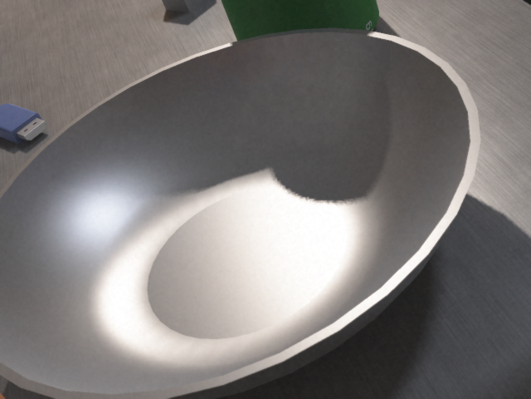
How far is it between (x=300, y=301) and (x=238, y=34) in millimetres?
168

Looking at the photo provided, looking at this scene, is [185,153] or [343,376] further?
[185,153]

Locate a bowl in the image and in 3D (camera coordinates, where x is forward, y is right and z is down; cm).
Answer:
[231,215], at (31.4, -1.4, 0.6)

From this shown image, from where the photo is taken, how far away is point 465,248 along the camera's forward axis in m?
0.27

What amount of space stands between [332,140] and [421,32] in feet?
0.32

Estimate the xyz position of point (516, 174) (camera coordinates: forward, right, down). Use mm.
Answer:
(284, 89, -9)

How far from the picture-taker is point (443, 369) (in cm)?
23.2

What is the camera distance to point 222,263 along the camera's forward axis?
29.3cm

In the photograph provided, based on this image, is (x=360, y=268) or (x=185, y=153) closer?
(x=360, y=268)

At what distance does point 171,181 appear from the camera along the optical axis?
33.5cm

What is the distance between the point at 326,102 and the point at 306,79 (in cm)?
1.4

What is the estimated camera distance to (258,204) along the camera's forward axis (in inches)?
12.35

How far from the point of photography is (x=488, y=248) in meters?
0.26

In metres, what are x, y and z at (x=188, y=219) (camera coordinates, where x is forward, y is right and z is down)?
(0.321, -0.031, 0.008)

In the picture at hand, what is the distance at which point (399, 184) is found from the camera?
0.28 metres

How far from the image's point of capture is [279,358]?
0.648ft

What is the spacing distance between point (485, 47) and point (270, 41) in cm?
9.7

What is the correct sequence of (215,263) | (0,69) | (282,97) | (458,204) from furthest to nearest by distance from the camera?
(0,69) → (282,97) → (215,263) → (458,204)
